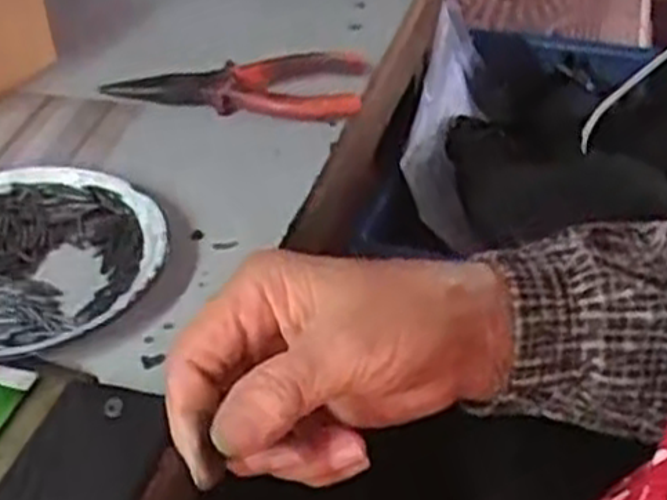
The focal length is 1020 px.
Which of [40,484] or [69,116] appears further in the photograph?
[69,116]

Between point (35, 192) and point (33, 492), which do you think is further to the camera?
point (35, 192)

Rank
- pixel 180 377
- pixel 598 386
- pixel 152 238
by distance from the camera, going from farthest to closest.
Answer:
pixel 152 238 > pixel 598 386 > pixel 180 377

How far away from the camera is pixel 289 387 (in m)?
0.33

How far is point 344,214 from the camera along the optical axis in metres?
0.59

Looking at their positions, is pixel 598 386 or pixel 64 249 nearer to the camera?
pixel 598 386

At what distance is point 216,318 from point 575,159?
405 mm

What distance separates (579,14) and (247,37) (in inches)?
12.31

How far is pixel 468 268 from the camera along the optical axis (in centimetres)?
37.5

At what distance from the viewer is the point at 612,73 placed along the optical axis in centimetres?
77.0

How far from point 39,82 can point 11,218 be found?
6.23 inches

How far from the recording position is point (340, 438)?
35.4 centimetres

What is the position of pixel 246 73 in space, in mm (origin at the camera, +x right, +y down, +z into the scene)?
(-49, -98, 570)

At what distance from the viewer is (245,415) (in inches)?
12.95

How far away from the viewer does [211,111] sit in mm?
571

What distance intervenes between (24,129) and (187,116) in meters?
0.09

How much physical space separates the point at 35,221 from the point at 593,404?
0.27 meters

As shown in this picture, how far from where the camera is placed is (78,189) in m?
0.51

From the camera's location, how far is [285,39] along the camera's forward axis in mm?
1037

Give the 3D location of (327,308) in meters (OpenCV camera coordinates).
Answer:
(-0.002, 0.020, 0.350)

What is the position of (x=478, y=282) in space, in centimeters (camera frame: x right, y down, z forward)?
(5.2, 1.2, 37.1)

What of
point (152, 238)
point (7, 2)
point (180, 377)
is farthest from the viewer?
point (7, 2)

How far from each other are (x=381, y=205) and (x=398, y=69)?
8.4 cm
